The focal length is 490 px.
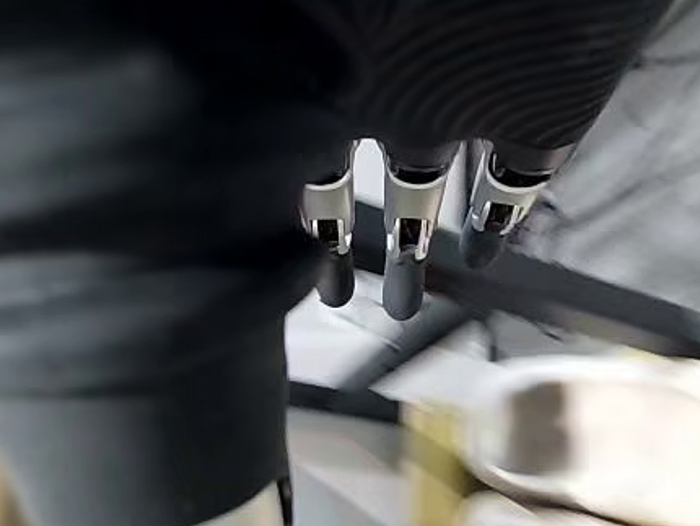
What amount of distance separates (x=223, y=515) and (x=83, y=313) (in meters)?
0.030

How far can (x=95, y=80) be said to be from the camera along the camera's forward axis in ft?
0.135

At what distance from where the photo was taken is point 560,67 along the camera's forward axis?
0.066 m

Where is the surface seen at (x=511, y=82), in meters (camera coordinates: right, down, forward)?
(0.022, -0.024, 0.068)

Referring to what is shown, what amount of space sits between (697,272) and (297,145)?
0.844 m

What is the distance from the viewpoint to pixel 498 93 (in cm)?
7.0

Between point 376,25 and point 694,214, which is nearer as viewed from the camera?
point 376,25

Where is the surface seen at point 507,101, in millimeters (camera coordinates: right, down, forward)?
(22, -23, 73)

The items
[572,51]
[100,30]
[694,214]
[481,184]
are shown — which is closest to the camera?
[100,30]

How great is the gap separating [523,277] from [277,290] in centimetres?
21.3

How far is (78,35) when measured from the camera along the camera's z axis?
0.130ft

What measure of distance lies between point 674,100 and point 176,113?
1010mm

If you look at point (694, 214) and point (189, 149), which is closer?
point (189, 149)

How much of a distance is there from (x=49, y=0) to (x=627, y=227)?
96.9cm

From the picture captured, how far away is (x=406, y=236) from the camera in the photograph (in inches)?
5.69

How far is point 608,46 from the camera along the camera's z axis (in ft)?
0.210

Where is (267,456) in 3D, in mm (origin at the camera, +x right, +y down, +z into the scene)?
(-11, 25, 61)

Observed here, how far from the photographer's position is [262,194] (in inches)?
2.03

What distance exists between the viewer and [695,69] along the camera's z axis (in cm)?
82.3

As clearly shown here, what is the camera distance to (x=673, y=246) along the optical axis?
0.767 m

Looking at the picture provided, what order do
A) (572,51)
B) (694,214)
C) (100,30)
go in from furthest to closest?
(694,214)
(572,51)
(100,30)

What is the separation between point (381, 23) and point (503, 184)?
82mm
